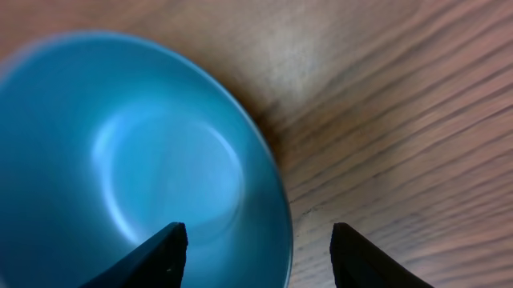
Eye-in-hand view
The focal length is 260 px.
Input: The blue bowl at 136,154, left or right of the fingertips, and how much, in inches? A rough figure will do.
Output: My estimate is 3 in to the left.
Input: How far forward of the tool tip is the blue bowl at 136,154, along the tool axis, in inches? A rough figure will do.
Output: 4 in or so.
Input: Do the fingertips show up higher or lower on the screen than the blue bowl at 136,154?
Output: The fingertips are lower in the photo.
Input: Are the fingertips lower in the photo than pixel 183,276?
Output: No.
